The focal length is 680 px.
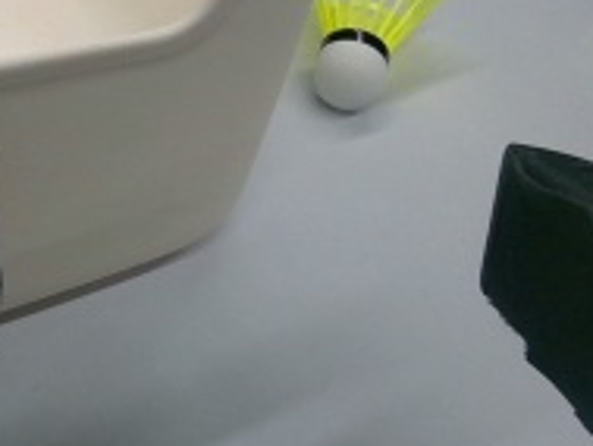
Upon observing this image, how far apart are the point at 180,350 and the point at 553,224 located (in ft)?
0.366

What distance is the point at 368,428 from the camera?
7.06 inches

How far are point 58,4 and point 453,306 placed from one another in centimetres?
18.8

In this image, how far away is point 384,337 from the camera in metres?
0.200

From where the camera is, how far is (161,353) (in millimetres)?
176

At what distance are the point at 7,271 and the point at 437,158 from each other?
0.166 m

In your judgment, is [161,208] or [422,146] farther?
[422,146]

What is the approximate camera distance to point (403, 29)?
0.273 metres

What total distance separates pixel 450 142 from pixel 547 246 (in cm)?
18.6

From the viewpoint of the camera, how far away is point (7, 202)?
0.449 ft

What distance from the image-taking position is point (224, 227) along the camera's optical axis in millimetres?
211

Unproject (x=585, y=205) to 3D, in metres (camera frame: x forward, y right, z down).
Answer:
(0.088, 0.034, -0.002)

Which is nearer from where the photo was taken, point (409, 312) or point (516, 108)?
point (409, 312)

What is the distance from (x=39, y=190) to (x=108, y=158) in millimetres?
16

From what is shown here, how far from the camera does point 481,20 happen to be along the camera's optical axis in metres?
0.353

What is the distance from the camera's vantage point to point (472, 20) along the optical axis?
350mm

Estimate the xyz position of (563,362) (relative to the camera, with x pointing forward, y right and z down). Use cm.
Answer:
(9.1, 3.3, 1.8)

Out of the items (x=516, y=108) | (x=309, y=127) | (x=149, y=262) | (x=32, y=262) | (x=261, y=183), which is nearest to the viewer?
(x=32, y=262)

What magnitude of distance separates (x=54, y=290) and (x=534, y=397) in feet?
0.446

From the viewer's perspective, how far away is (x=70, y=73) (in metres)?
0.119

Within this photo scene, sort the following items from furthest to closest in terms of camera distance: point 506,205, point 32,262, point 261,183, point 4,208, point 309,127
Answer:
point 309,127 → point 261,183 → point 32,262 → point 4,208 → point 506,205

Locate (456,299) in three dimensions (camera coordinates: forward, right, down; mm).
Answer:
(218, 48, 24)

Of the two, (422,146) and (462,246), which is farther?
(422,146)
